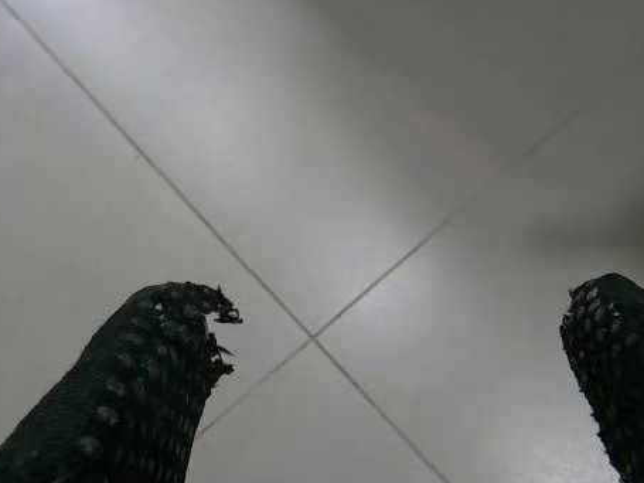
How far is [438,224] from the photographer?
1.583ft

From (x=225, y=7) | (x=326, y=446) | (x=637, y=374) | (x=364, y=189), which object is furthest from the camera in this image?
(x=225, y=7)

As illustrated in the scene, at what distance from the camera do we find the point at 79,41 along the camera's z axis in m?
0.63

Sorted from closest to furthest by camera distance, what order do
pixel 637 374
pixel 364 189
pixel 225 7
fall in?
pixel 637 374 < pixel 364 189 < pixel 225 7

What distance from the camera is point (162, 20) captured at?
2.060 feet

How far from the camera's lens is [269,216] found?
50.7 cm

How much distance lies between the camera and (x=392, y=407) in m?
0.42

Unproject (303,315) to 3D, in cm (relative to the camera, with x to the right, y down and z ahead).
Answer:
(-1.4, 5.9, 46.4)

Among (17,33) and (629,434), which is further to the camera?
(17,33)

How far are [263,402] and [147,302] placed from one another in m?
0.36

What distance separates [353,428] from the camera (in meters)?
0.41

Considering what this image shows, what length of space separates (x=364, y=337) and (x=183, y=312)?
367 millimetres

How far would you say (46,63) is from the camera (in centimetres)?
62.0

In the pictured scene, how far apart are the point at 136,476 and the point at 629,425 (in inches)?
2.62

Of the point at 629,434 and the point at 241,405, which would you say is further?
the point at 241,405

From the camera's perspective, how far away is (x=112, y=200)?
20.80 inches

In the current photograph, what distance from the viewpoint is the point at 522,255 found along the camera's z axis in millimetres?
459

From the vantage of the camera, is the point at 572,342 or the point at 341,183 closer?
the point at 572,342

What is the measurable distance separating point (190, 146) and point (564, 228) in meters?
0.34

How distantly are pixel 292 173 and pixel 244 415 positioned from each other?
21.4 centimetres

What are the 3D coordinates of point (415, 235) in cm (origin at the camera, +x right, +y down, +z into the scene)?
(7.9, -0.4, 48.1)

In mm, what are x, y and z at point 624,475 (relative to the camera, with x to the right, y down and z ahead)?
(44, 34, 82)

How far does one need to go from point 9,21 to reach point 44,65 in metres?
0.09
